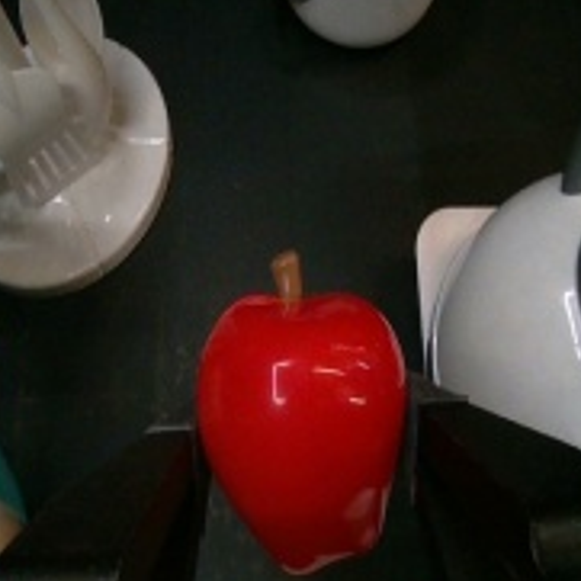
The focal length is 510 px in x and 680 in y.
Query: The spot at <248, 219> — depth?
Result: about 28.5 centimeters
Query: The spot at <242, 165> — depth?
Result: about 29.6 centimeters
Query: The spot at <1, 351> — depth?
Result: about 26.6 centimeters
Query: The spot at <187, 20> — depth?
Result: about 32.8 centimeters
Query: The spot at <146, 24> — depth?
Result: about 32.9 centimeters
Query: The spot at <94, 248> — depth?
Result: about 27.3 centimeters
